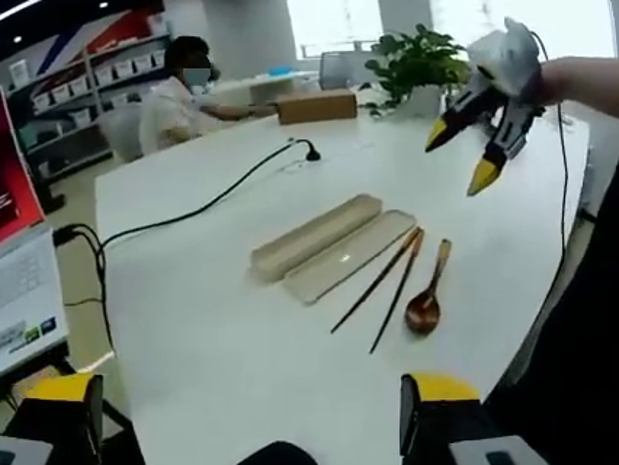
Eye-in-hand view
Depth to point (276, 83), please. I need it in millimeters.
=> 3086
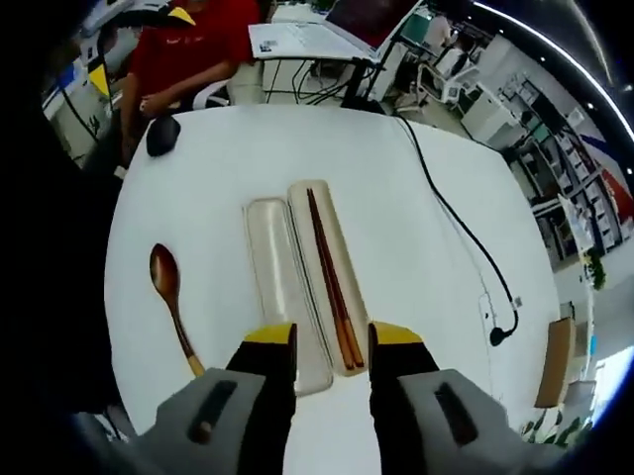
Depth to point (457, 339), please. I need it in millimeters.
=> 244
